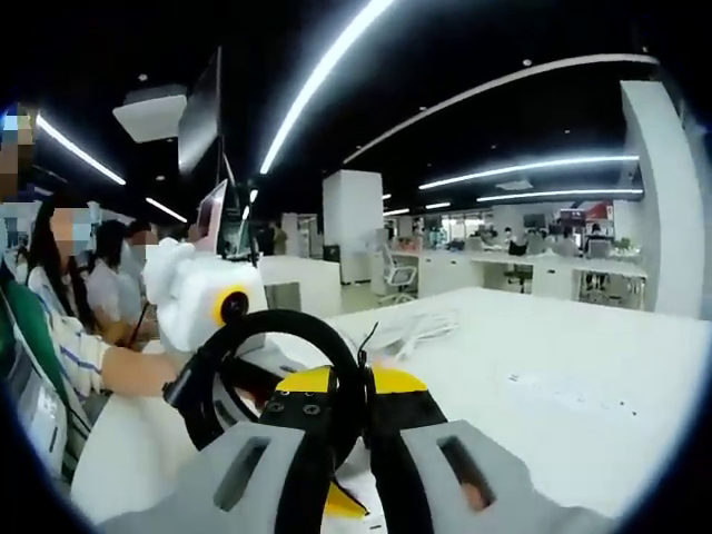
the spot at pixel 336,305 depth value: 2.11 metres.
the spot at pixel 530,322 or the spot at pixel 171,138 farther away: The spot at pixel 171,138.
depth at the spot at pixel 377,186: 4.33 metres.
